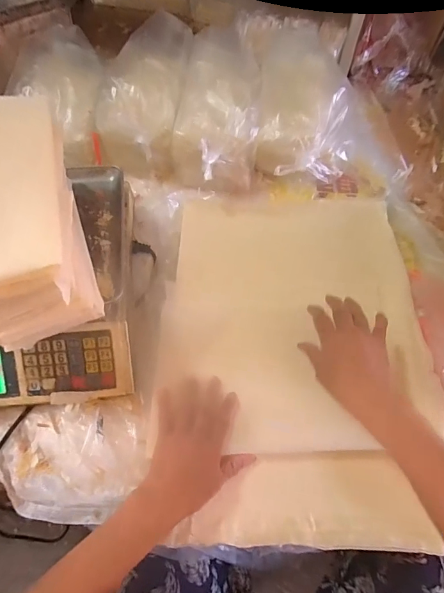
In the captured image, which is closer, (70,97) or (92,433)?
(92,433)

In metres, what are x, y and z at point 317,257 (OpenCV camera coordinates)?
(0.156, -0.064, 0.620)

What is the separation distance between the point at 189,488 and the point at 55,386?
0.206 metres

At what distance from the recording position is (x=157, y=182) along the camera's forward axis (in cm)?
67.2

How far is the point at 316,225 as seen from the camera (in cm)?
64.2

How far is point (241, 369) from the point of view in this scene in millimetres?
512

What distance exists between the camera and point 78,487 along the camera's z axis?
0.447 meters

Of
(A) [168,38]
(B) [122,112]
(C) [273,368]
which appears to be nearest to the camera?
(C) [273,368]

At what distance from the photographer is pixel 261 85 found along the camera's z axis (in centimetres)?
65.2

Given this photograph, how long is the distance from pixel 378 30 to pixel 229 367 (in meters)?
0.746

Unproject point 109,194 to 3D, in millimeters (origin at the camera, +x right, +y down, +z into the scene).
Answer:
(-160, -143, 537)

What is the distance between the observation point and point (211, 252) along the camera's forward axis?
0.613 m

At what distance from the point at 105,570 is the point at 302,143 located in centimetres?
60.0

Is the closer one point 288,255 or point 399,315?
point 399,315

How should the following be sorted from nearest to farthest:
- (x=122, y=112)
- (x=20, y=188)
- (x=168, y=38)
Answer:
1. (x=20, y=188)
2. (x=122, y=112)
3. (x=168, y=38)

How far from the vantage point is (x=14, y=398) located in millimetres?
466

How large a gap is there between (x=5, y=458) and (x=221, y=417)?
0.270 meters

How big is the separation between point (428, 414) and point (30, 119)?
587 millimetres

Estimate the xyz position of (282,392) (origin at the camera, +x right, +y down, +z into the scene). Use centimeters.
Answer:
(8.0, 12.7, 50.3)

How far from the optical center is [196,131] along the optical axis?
0.590 m

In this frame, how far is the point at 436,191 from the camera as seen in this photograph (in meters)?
0.655

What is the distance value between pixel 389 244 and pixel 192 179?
1.125ft
